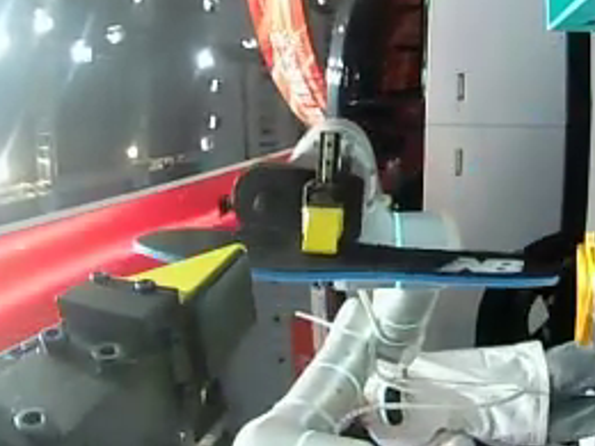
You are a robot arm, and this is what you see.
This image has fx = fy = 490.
What's nearer the camera in this picture, the insole @ (367, 268) or the spot at pixel (90, 129)?
The insole @ (367, 268)
In this picture, how far from the camera is the spot at pixel (149, 392) (meters)?
0.09m
Is the spot at pixel (140, 140) farther from the camera than the spot at pixel (143, 298)? Return a boolean.
True
For this image, determine the depth of the spot at pixel (17, 8). I need it in meters.
4.59m
Is the spot at pixel (570, 74) more in the foreground than the spot at pixel (35, 97)? Return a boolean.
True
Estimate, in the real 3D scene, the distance from the insole @ (367, 268) to the spot at pixel (143, 298). I need it in meters.
0.20m
